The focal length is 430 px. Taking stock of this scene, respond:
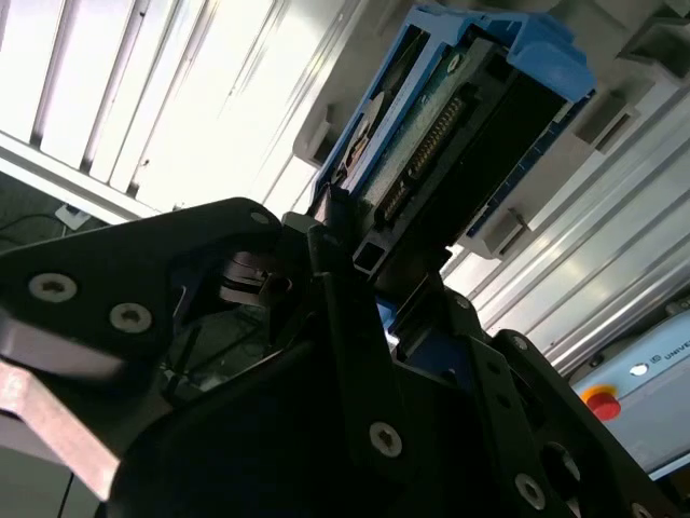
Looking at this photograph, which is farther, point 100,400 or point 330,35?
point 330,35

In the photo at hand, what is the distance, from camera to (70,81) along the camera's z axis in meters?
0.318

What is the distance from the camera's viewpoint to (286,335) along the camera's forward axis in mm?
101

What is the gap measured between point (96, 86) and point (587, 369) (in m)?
0.526

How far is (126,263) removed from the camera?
0.251ft

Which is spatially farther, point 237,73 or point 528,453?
point 237,73

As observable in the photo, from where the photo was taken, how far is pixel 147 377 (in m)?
0.066

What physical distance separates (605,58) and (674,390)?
354 mm

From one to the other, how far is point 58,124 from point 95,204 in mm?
69

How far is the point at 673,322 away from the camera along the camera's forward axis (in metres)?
0.397

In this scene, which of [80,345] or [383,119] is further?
[383,119]

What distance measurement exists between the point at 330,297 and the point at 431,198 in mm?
44

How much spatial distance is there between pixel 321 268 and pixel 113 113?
0.309m

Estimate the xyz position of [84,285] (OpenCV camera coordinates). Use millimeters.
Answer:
(-42, 5, 69)

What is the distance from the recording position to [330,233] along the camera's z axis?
0.393 ft

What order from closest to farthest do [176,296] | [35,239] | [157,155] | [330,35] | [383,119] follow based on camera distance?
[176,296], [383,119], [330,35], [157,155], [35,239]

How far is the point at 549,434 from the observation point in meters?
0.097

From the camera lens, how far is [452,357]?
0.106 m

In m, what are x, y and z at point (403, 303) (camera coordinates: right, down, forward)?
(0.019, 0.014, 0.133)

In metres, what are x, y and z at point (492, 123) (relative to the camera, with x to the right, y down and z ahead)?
(0.037, -0.033, 0.105)

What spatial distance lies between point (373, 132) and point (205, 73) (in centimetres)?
20.0

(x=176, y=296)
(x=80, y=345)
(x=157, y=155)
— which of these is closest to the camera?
(x=80, y=345)

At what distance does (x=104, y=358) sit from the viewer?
2.40 inches
